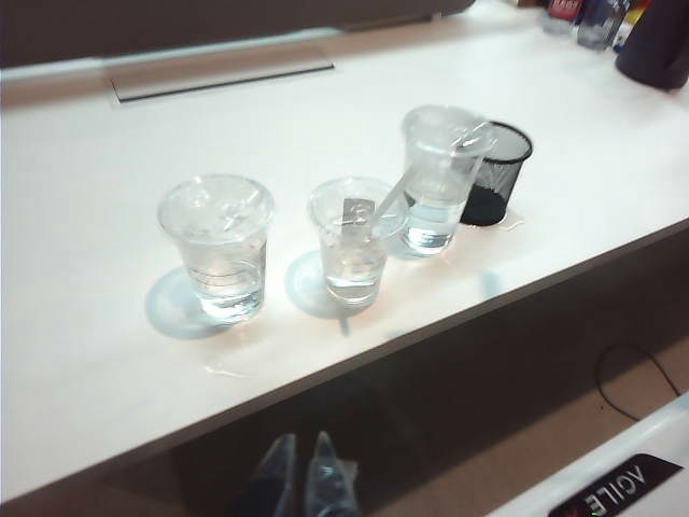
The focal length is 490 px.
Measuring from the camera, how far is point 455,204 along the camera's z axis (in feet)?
1.70

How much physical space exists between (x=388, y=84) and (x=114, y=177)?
1.604ft

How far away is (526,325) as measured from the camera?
4.684 ft

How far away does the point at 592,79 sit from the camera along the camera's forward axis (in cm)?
94.8

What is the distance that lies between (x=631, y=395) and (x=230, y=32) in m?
1.29

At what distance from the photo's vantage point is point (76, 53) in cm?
81.3

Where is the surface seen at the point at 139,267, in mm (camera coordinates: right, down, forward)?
(-230, 9, 526)

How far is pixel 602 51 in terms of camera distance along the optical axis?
3.467 ft

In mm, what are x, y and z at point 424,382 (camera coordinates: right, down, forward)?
(185, 321, 1272)

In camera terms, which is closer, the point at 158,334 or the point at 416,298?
the point at 158,334

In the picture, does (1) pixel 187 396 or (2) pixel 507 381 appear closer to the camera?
(1) pixel 187 396

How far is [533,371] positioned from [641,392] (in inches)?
10.97

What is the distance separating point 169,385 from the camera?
43.1 centimetres

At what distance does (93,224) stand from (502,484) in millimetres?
992

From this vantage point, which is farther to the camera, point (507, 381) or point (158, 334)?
point (507, 381)

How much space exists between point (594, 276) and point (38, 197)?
5.034ft

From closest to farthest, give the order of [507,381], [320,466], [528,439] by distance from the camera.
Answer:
[320,466] → [528,439] → [507,381]

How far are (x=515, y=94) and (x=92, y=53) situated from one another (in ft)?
2.41

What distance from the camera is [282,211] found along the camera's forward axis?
609 millimetres

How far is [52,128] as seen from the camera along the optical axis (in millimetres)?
703

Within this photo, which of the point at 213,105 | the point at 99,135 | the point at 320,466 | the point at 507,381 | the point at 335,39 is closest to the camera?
the point at 320,466

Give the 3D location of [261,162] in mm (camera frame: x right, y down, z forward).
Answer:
(-129, -136, 681)

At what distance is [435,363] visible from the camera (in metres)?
1.32
